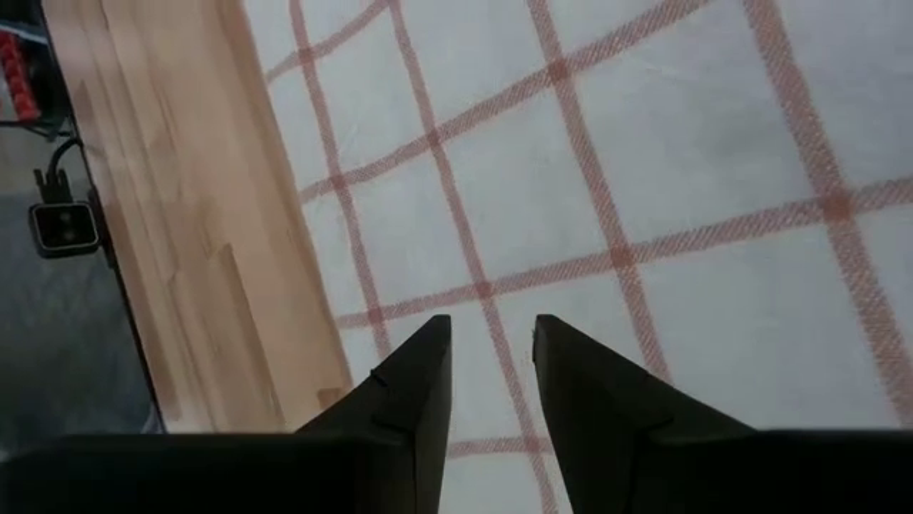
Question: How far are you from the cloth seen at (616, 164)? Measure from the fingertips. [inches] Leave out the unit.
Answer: 3.0

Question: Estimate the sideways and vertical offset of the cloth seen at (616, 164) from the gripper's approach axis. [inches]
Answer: right by 1.6, up by 1.3

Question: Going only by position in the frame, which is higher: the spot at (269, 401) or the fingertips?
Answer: the fingertips

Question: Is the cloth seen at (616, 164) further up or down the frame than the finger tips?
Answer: up

